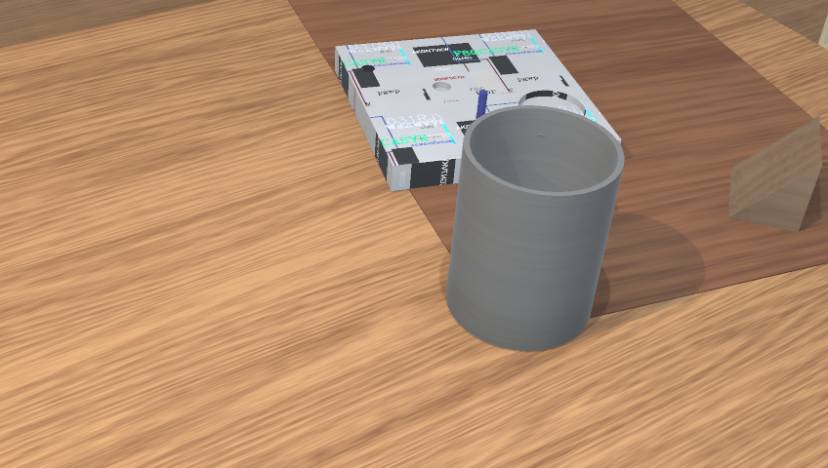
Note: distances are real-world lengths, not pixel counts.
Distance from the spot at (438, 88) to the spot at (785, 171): 22.7 cm
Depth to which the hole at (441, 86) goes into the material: 0.4 cm
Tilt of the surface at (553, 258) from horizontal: 90 deg
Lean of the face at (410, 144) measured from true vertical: 90 deg
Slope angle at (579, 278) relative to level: 90 deg
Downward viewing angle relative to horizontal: 38 deg
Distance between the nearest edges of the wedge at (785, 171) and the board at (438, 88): 7.2 cm
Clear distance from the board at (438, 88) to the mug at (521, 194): 4.6 cm
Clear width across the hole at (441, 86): 1.2 cm
